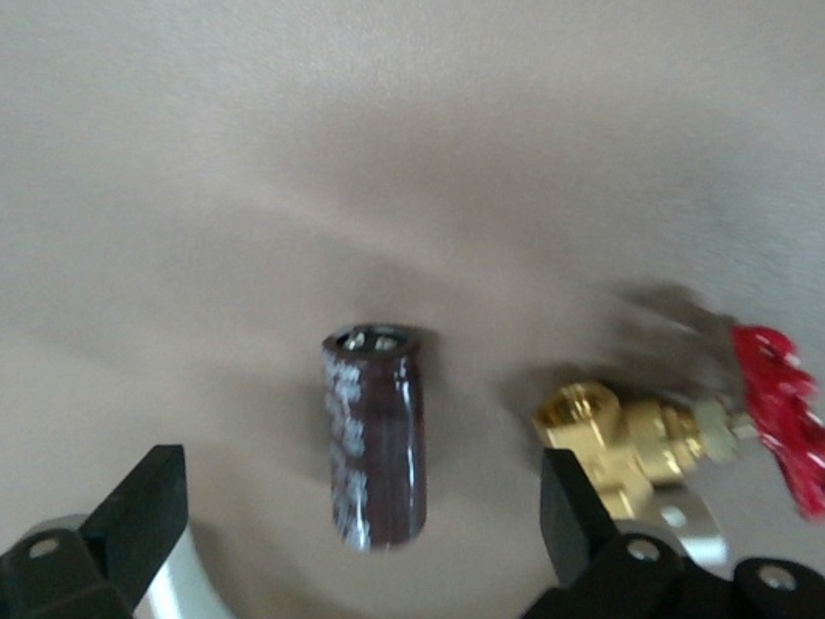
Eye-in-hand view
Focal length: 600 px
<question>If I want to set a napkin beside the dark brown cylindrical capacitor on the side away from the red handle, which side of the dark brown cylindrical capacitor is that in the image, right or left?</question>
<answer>left</answer>
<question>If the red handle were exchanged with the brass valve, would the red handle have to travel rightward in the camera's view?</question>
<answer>no</answer>
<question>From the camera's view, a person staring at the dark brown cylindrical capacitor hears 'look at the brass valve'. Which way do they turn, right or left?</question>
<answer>right</answer>
